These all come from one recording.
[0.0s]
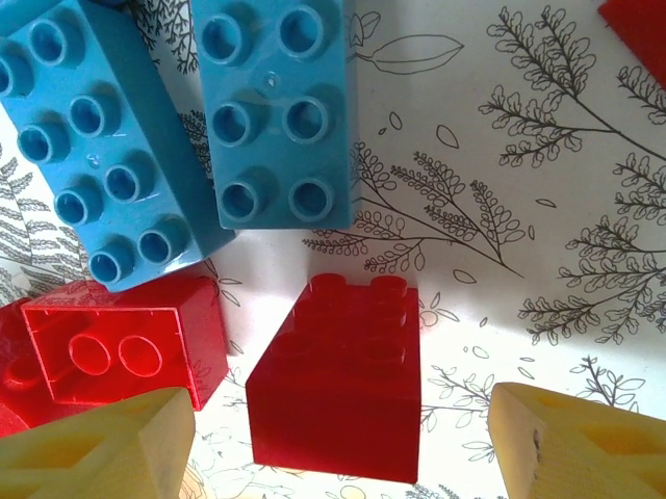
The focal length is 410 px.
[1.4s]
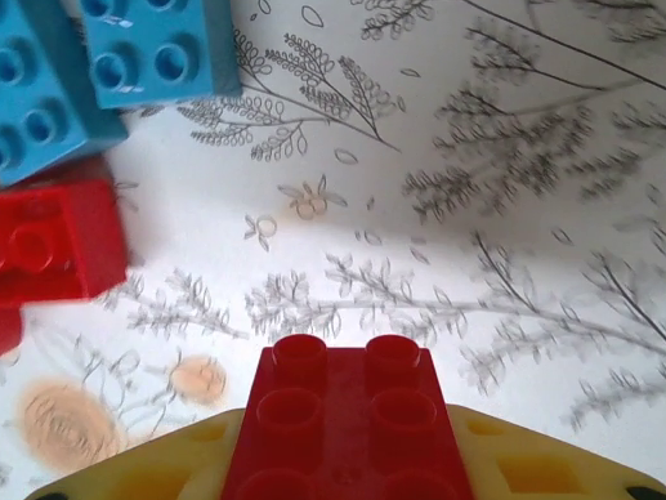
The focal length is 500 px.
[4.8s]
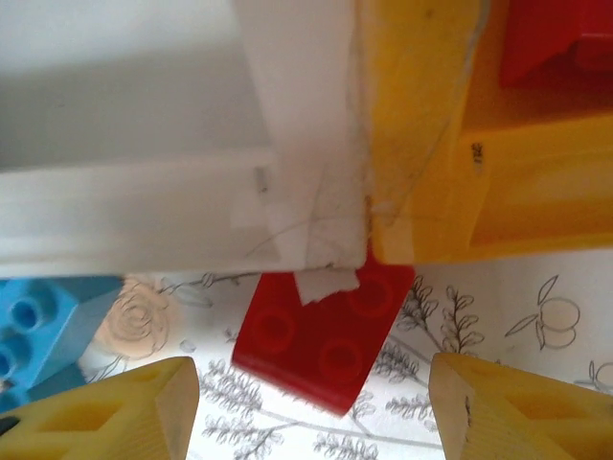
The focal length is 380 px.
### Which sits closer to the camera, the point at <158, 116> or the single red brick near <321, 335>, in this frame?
The single red brick near <321, 335>.

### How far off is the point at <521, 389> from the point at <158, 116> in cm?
10.9 centimetres.

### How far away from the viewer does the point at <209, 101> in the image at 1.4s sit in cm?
14.0 centimetres.

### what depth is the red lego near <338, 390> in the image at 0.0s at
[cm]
7.1 centimetres.

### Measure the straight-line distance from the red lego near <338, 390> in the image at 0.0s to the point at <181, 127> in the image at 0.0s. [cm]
7.9 centimetres.

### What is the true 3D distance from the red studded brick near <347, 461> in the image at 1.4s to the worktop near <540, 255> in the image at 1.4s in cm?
9.0 centimetres.

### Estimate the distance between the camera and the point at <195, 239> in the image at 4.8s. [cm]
6.6 centimetres.

